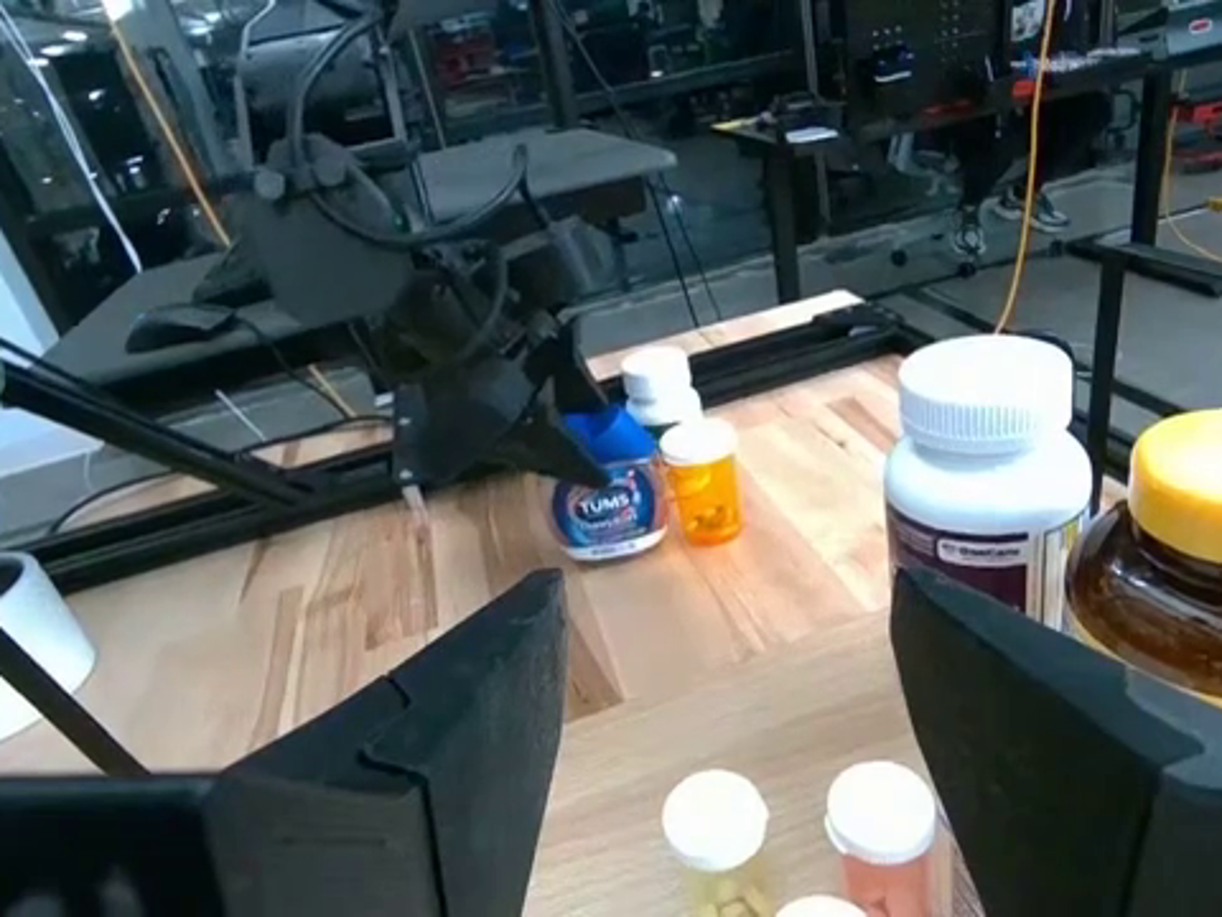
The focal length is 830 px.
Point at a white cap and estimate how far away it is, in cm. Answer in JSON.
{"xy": [986, 383], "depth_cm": 24.3}
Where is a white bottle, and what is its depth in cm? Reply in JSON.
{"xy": [986, 462], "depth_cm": 24.3}
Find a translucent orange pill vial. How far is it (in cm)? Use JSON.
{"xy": [696, 444], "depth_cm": 48.3}
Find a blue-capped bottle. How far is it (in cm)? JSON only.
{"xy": [607, 518], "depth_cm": 48.4}
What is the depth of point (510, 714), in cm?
7.6
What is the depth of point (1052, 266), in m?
3.154
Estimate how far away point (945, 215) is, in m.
3.557
